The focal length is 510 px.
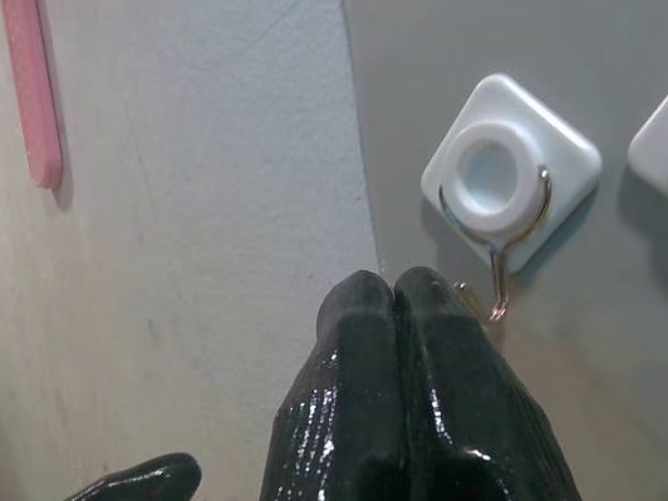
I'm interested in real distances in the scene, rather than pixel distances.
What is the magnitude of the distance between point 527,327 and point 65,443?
2.278 feet

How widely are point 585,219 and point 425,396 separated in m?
0.073

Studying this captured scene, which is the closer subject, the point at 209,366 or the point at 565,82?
the point at 565,82

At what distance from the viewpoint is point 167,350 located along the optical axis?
1.101 feet

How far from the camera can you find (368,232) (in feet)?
0.562

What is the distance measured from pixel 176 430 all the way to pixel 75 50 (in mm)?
299

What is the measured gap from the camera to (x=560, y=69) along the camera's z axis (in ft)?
0.370

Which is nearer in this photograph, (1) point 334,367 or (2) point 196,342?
(1) point 334,367

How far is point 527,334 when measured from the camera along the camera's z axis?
12.6 centimetres

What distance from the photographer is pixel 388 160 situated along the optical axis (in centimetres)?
15.8

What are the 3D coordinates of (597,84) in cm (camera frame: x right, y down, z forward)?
(5.6, -3.6, 10.7)

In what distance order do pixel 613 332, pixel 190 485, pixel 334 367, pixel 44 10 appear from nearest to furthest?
pixel 334 367 → pixel 613 332 → pixel 190 485 → pixel 44 10

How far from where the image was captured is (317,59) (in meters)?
0.185

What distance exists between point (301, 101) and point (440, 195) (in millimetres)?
81

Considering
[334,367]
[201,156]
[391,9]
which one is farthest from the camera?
[201,156]

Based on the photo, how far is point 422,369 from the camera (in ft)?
0.216

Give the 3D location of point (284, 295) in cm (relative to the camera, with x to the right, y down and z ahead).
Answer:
(-2.1, 2.0, 21.8)

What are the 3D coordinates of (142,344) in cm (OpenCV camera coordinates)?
(-14.0, 6.9, 37.5)

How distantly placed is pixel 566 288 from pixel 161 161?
25.3 centimetres

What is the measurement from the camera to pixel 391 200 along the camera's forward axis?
6.26 inches

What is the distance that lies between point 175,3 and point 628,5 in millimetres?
237

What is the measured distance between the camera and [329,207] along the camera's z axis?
0.188m

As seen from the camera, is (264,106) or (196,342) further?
(196,342)
